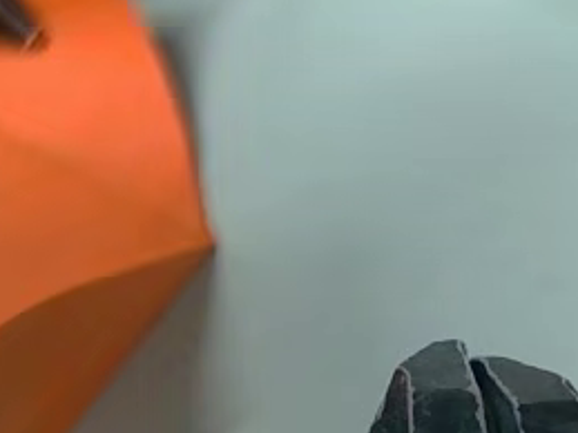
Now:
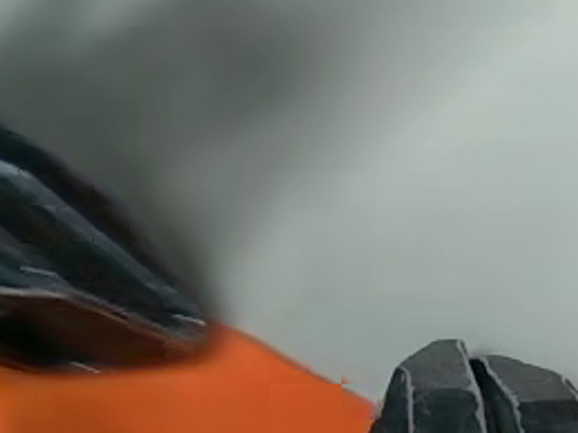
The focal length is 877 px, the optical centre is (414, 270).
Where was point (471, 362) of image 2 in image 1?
on the gripper
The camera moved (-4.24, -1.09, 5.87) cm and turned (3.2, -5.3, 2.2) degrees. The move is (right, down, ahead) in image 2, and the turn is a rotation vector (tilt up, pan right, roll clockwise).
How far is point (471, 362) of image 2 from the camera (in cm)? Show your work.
Match in image 1: it moves with the camera, so can't triangulate
Depth by eye ≈ 8.4 cm
